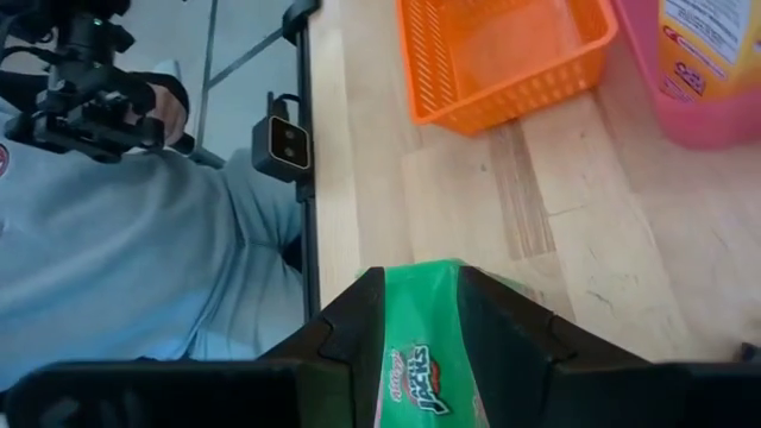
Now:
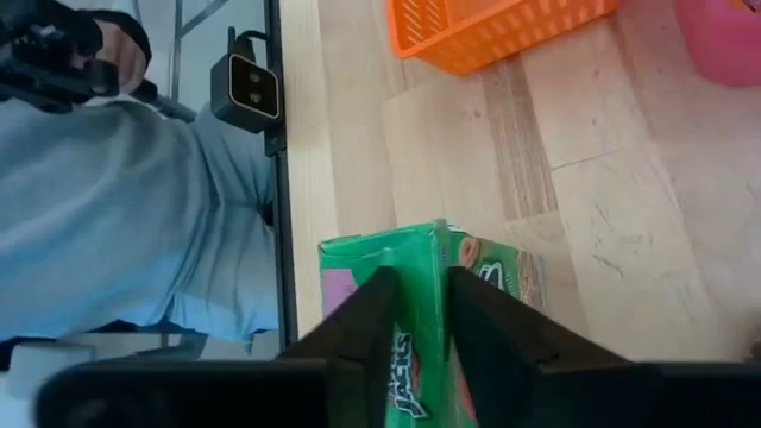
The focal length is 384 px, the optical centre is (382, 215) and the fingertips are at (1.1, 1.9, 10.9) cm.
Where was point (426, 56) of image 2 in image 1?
[440, 122]
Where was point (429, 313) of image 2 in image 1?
[447, 329]
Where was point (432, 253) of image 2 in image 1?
[450, 283]
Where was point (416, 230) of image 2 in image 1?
[433, 264]
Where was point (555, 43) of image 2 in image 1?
[548, 110]
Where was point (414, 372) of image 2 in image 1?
[434, 378]
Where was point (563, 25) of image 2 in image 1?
[553, 97]
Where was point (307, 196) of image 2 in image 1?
[333, 239]
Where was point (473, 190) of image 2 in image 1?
[482, 234]
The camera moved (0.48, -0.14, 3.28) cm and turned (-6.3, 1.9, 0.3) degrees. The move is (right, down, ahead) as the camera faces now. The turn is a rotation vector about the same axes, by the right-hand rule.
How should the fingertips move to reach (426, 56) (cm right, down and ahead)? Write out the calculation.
In image 1: (440, 122)
Lens distortion: small
Corrected for the turn = (440, 122) rotated by (6.3, -1.9, -0.3) degrees = (428, 76)
Disparity in y = 76 - 56 = 20 px
Pixels from centre = 76 - 215 = -139 px
Depth = (focal length · move down - pixels from centre · move ahead) / disparity = (384 · (-0.14) - (-139) · 3.28) / 20 = (-53.76 - (-455.92)) / 20 = 402.16 / 20 = 20.1 cm
Right of the camera = (x - centre x) · depth / focal length = (426 - 382) · 20.1 / 384 = 2.3 cm
Down from the camera = (y - centre y) · depth / focal length = (56 - 215) · 20.1 / 384 = -8.3 cm
From the fingertips = (right, down, depth) - fingertips = (2.3, -8.3, 20.1) - (1.1, 1.9, 10.9) = (1.2, -10.2, 9.2) cm
Between the fingers? no
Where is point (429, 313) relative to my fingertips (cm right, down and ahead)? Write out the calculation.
In image 1: (447, 329)
Lens distortion: small
Corrected for the turn = (447, 329) rotated by (6.3, -1.9, -0.3) degrees = (433, 284)
Disparity in y = 284 - 313 = -29 px
Pixels from centre = 284 - 215 = 69 px
Depth = (focal length · move down - pixels from centre · move ahead) / disparity = (384 · (-0.14) - 69 · 3.28) / (-29) = (-53.76 - 226.32) / (-29) = -280.08 / (-29) = 9.7 cm
Right of the camera = (x - centre x) · depth / focal length = (429 - 382) · 9.7 / 384 = 1.2 cm
Down from the camera = (y - centre y) · depth / focal length = (313 - 215) · 9.7 / 384 = 2.5 cm
From the fingertips = (right, down, depth) - fingertips = (1.2, 2.5, 9.7) - (1.1, 1.9, 10.9) = (0.1, 0.6, -1.2) cm
Between the fingers? yes
